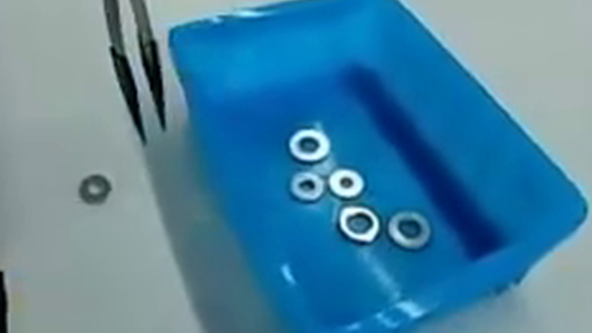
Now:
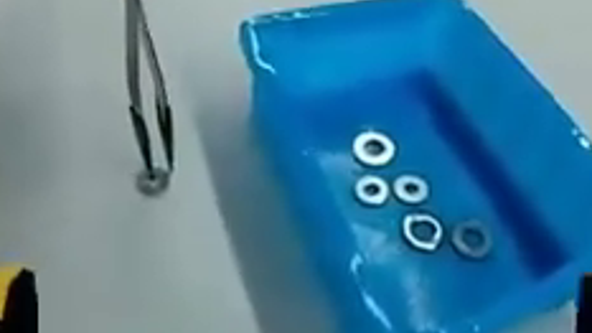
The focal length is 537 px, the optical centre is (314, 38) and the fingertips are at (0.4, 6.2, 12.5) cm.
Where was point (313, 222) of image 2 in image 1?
[249, 220]
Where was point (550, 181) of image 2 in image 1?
[486, 170]
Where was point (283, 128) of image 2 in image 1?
[216, 130]
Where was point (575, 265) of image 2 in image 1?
[510, 250]
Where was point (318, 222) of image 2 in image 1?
[254, 219]
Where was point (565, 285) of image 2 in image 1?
[503, 272]
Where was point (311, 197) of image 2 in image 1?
[246, 195]
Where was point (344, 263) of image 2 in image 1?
[279, 258]
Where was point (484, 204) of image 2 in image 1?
[421, 195]
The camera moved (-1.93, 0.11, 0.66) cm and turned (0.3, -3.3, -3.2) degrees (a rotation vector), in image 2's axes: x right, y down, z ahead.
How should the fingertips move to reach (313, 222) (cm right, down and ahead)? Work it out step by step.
Same point in image 1: (249, 220)
Lens distortion: too large to triangulate
Depth by eye ≈ 19.7 cm
Right of the camera ≈ 0.0 cm
Down from the camera ≈ 7.0 cm
Offset = (right, down, depth) - fingertips = (0.0, 7.0, 19.7) - (0.4, 6.2, 12.5) = (-0.4, 0.8, 7.2) cm
Would the fingertips close on that exact spot? no
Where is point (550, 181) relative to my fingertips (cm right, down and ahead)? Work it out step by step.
Same point in image 1: (486, 170)
Lens distortion: too large to triangulate
Depth by eye ≈ 22.1 cm
Right of the camera ≈ 10.7 cm
Down from the camera ≈ 6.5 cm
Offset = (right, down, depth) - fingertips = (10.7, 6.5, 22.1) - (0.4, 6.2, 12.5) = (10.3, 0.3, 9.6) cm
Would the fingertips close on that exact spot? no
